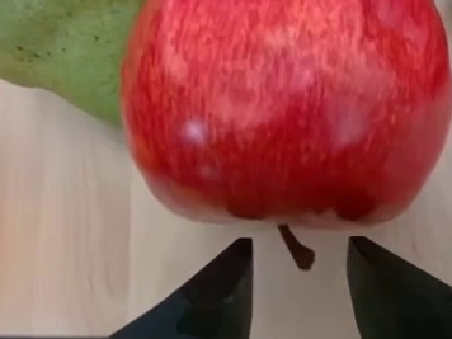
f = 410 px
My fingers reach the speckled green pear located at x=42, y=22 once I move 3.0 in to the left, 2.3 in up and 1.4 in forward.
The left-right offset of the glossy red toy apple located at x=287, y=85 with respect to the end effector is 0.2 in to the left.
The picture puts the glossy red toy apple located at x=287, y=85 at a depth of 2.8 in.
